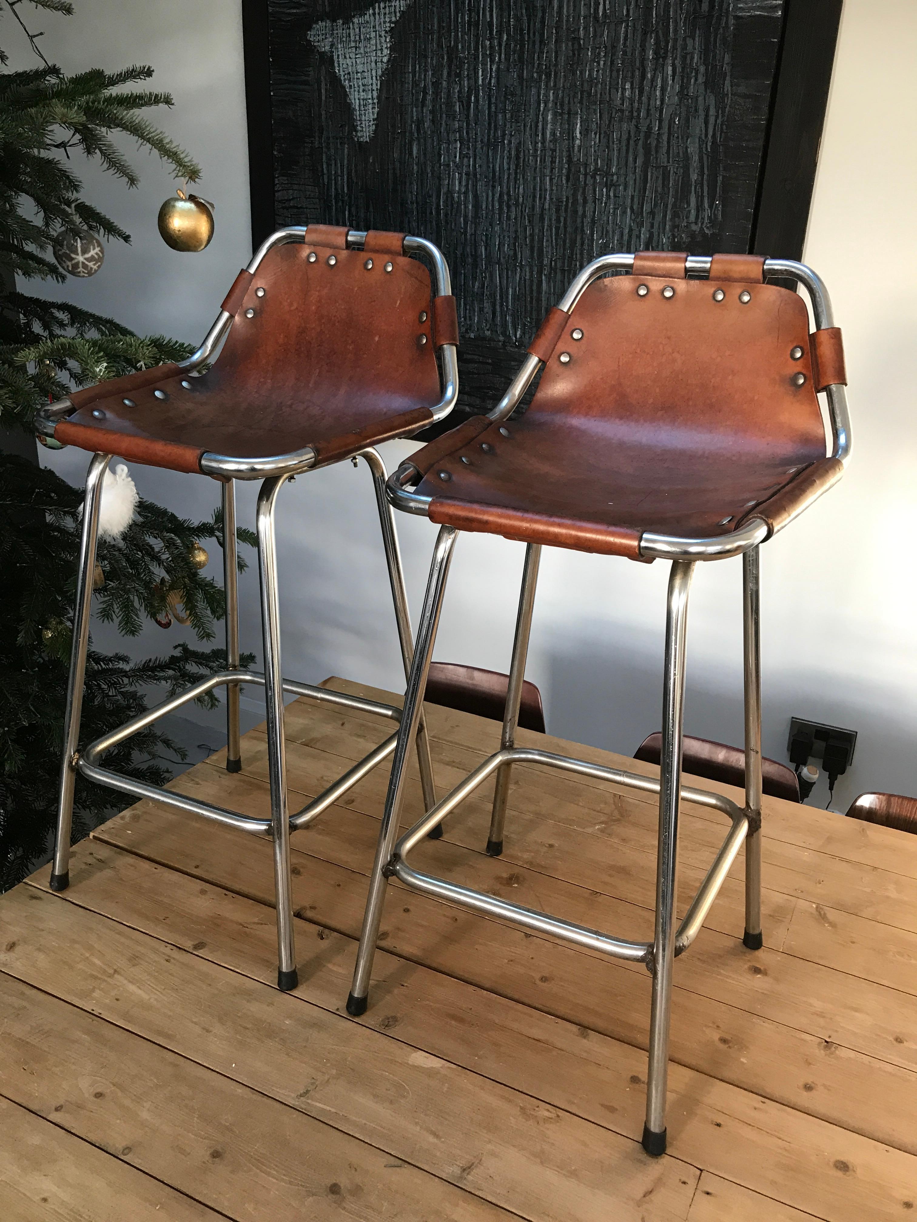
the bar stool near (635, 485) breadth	0.38 m
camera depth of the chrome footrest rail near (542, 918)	1.43 m
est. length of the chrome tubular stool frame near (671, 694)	0.87 m
